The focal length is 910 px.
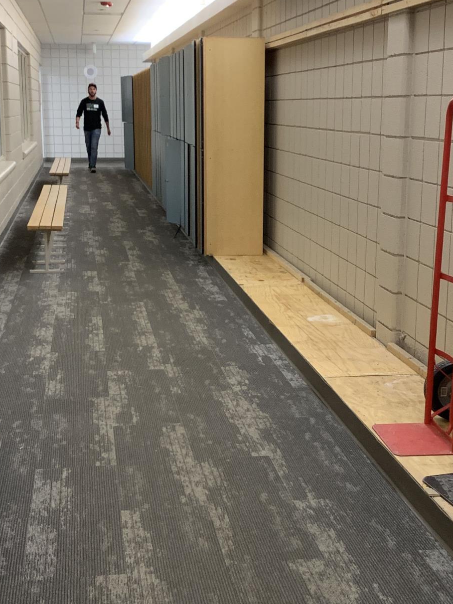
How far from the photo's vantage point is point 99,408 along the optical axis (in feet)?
13.2

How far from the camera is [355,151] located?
549cm

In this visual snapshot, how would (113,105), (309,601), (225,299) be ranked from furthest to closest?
(113,105) → (225,299) → (309,601)

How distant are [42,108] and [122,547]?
1804cm

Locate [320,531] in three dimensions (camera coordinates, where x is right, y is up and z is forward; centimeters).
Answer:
(30, -73, 289)

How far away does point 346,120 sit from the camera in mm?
5646

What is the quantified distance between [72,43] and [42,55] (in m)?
0.91

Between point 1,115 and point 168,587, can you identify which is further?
point 1,115

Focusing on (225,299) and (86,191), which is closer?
(225,299)

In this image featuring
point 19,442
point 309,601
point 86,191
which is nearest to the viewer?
point 309,601

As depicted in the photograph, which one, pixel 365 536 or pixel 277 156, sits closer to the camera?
pixel 365 536

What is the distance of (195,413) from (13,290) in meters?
2.94

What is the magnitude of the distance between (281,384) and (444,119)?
1.45 m

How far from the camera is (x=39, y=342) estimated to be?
5.11m

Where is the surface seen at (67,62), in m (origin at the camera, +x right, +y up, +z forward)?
(-3.44, 5.19, 19.87)

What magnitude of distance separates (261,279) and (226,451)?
10.5ft

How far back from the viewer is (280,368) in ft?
15.3

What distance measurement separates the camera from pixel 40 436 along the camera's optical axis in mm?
3690

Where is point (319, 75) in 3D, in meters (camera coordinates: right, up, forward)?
(0.64, 1.55, 6.23)

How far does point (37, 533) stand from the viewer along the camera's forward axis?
9.40 ft

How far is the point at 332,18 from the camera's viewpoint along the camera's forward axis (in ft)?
18.4

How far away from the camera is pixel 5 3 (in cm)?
1037

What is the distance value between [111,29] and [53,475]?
13596mm
